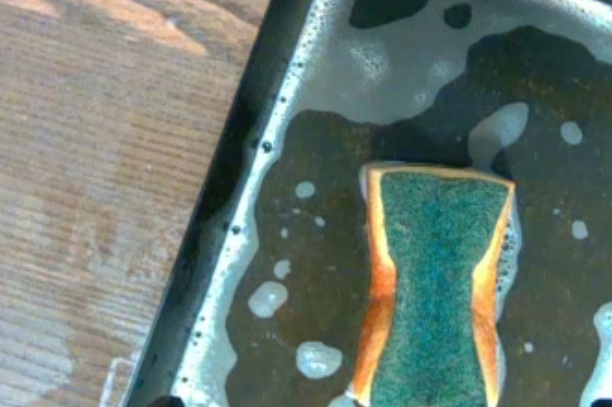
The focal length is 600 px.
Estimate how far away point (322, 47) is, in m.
0.240
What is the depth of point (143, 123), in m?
0.241
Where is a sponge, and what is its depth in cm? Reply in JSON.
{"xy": [433, 291], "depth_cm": 21.7}
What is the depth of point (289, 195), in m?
0.240
